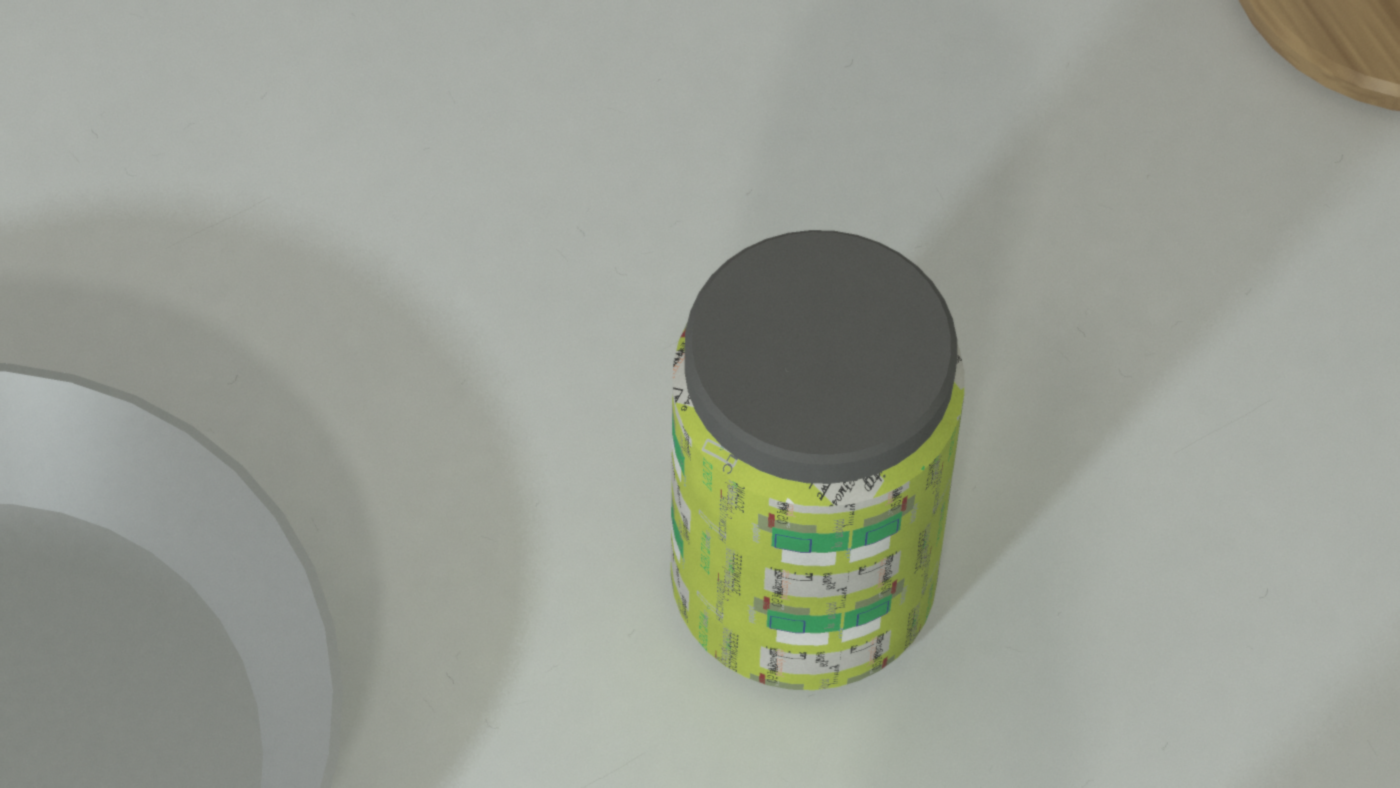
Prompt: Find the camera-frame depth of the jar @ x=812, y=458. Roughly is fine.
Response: The jar @ x=812, y=458 sits 102 centimetres from the camera.

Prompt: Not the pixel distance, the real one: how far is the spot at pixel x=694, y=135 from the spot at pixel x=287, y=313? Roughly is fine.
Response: The straight-line distance between the spot at pixel x=694, y=135 and the spot at pixel x=287, y=313 is 15 centimetres.

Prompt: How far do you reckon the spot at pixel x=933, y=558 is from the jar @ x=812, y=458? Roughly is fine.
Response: The segment joining the spot at pixel x=933, y=558 and the jar @ x=812, y=458 has a length of 10 centimetres.

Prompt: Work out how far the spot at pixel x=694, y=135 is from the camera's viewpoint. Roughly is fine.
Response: The range from the camera to the spot at pixel x=694, y=135 is 124 centimetres.

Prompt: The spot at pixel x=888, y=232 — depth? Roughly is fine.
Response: The camera's distance to the spot at pixel x=888, y=232 comes out to 122 centimetres.

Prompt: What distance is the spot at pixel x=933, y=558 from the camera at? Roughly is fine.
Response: Relative to the camera, the spot at pixel x=933, y=558 sits at a depth of 110 centimetres.

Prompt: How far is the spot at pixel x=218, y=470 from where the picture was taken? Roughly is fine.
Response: Looking through the camera, the spot at pixel x=218, y=470 is about 113 centimetres away.

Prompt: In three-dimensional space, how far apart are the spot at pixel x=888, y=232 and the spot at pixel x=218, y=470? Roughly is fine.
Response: The direct distance between the spot at pixel x=888, y=232 and the spot at pixel x=218, y=470 works out to 24 centimetres.

